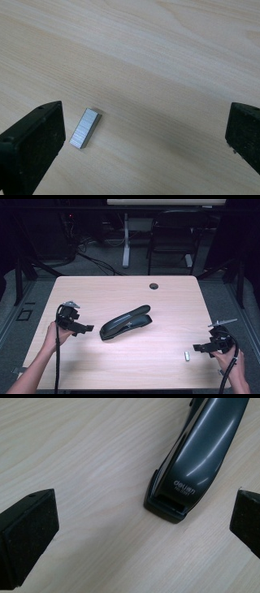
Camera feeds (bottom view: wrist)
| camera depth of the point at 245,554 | 0.199 m |
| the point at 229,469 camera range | 0.237 m |
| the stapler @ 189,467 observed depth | 0.158 m |
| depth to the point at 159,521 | 0.196 m |
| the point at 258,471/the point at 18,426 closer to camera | the point at 18,426 |
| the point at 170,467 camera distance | 0.160 m |
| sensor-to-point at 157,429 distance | 0.239 m |
